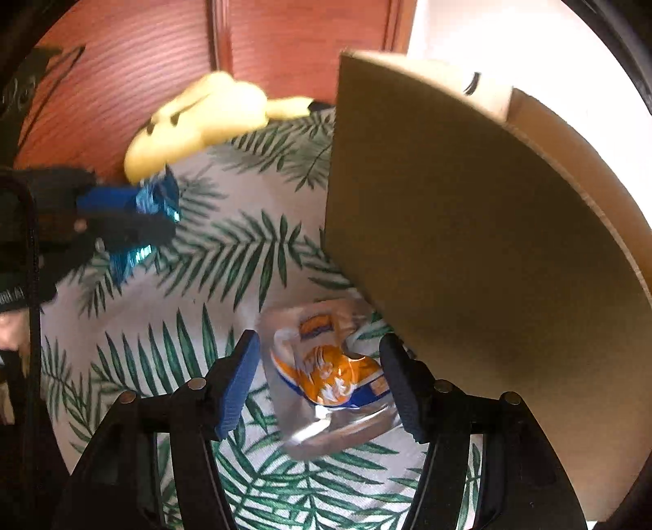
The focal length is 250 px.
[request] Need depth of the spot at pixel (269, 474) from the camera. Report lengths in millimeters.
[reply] Somewhere near 92 millimeters.
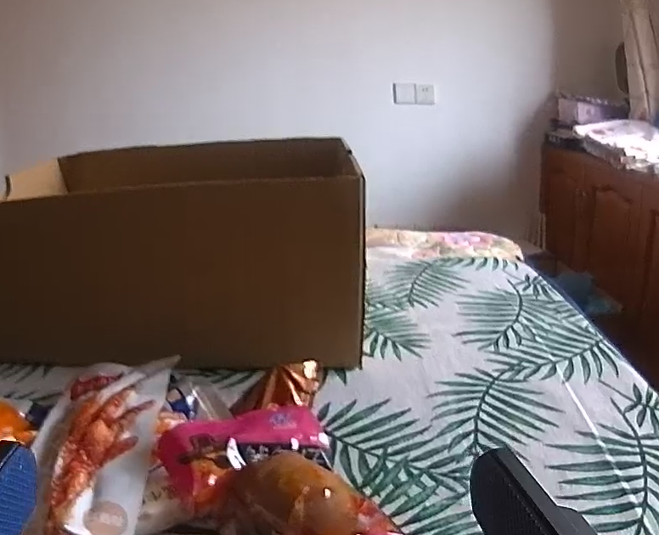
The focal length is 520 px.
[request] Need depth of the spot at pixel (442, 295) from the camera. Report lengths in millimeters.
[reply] Somewhere near 445 millimeters.
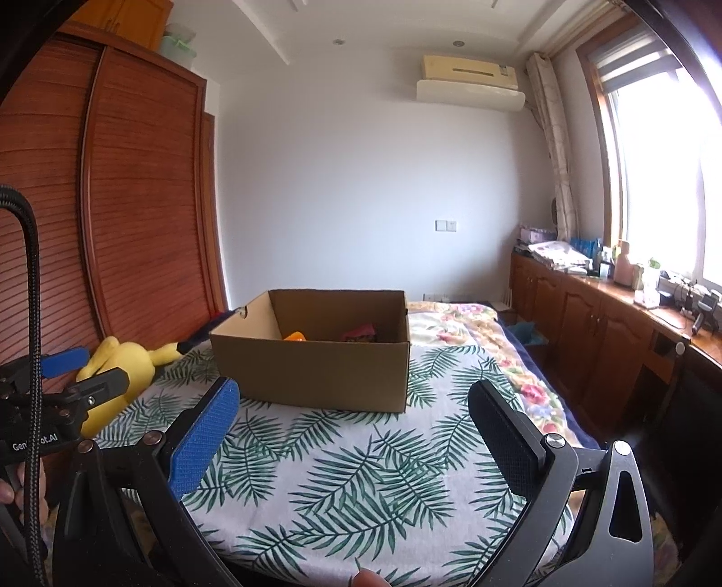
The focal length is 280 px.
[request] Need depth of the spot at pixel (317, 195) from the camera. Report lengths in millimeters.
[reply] Somewhere near 2079 millimeters.
